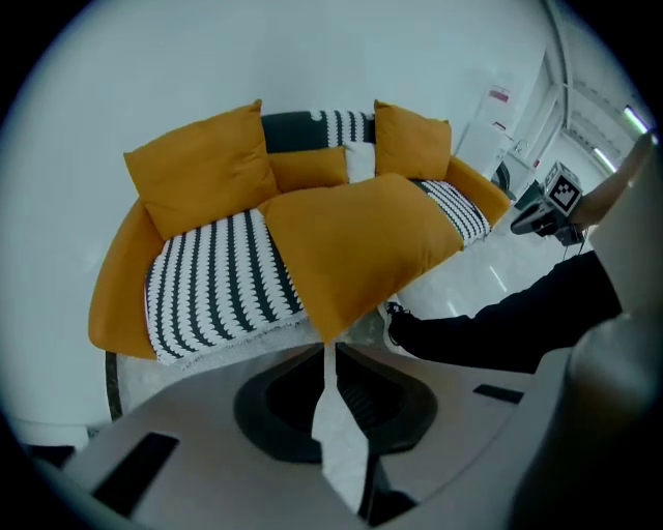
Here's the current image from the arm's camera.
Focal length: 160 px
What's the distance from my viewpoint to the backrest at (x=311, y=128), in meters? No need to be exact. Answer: 0.52 m
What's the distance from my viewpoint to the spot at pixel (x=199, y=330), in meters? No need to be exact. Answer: 0.32 m
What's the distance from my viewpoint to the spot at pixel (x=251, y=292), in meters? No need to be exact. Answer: 0.37 m
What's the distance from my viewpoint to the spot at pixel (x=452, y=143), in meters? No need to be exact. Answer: 0.84 m
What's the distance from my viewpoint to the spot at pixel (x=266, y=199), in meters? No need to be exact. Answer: 0.53 m
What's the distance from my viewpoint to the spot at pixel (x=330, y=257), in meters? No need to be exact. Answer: 0.32 m
